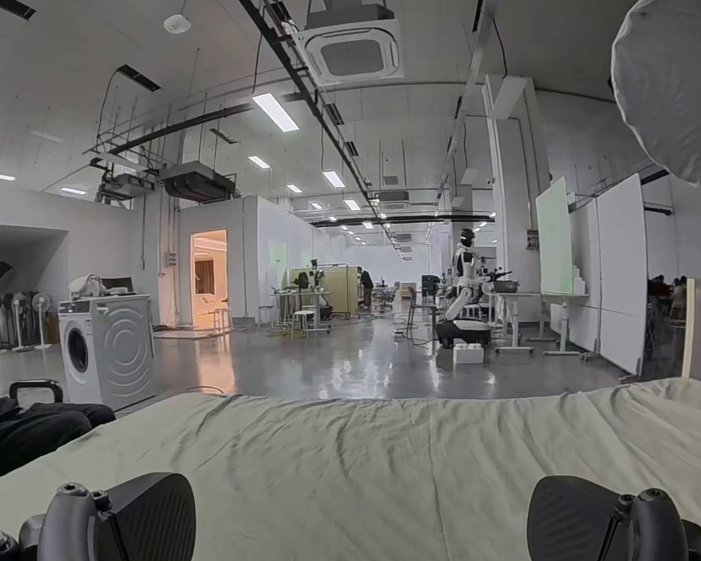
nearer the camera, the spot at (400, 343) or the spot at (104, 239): spot at (400, 343)
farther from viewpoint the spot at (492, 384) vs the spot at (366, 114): spot at (366, 114)
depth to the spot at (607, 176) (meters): 6.20
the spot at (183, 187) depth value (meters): 6.42
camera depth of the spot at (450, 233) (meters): 7.33
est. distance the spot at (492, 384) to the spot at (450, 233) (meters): 5.24
